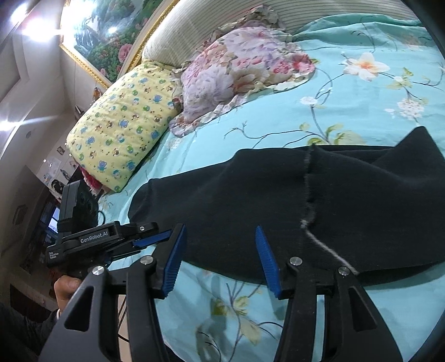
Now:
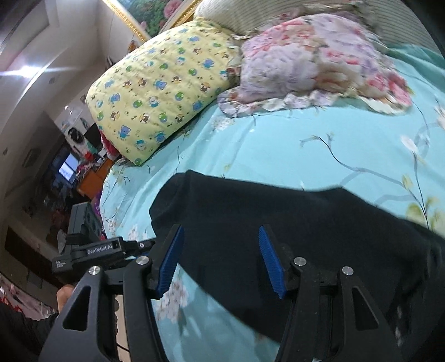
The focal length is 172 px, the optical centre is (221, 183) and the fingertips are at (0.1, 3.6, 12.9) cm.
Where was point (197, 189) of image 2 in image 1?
[157, 188]
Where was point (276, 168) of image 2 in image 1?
[208, 159]
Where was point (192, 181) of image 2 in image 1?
[153, 185]
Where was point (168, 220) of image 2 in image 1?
[141, 216]
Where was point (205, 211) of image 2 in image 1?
[164, 201]
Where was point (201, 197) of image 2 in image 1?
[159, 193]
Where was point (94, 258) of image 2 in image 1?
[89, 248]
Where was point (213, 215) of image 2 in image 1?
[168, 202]
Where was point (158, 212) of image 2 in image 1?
[133, 212]
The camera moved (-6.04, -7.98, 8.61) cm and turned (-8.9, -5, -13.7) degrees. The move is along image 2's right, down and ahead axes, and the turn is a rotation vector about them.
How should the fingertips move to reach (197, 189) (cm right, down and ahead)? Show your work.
In image 1: (157, 188)
Lens distortion: small
Without the rotation = (157, 188) rotated by (8.9, 5, 13.7) degrees = (177, 148)
Shift in y = 148 − 189 = -41 px
Pixels from centre = 148 − 183 = -35 px
Depth = (focal length × move down − pixels from centre × move ahead) ÷ shift = (172 × (-7.98) − (-35) × 8.61) ÷ (-41) = (-1372.56 − (-301.35)) ÷ (-41) = -1071.21 ÷ (-41) = 26.1 cm
Right of the camera = (x − centre x) × depth ÷ focal length = (197 − 221) × 26.1 ÷ 172 = -3.6 cm
Down from the camera = (y − centre y) × depth ÷ focal length = (189 − 183) × 26.1 ÷ 172 = 0.9 cm
From the fingertips = (right, down, depth) − fingertips = (-3.6, 0.9, 26.1) − (0.1, 3.6, 12.9) = (-3.7, -2.7, 13.2) cm
Would the fingertips close on that exact spot? no
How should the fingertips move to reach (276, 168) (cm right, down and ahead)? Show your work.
In image 1: (208, 159)
Lens distortion: small
Without the rotation = (208, 159) rotated by (8.9, 5, 13.7) degrees = (232, 131)
Shift in x = 232 − 276 = -44 px
Pixels from centre = 232 − 221 = 11 px
Depth = (focal length × move right − pixels from centre × move ahead) ÷ shift = (172 × (-6.04) − 11 × 8.61) ÷ (-44) = (-1038.88 − 94.71) ÷ (-44) = -1133.59 ÷ (-44) = 25.8 cm
Right of the camera ≈ 8.6 cm
Down from the camera ≈ -2.3 cm
From the fingertips = (right, down, depth) − fingertips = (8.6, -2.3, 25.8) − (0.1, 3.6, 12.9) = (8.5, -5.9, 12.9) cm
Would the fingertips close on that exact spot? no
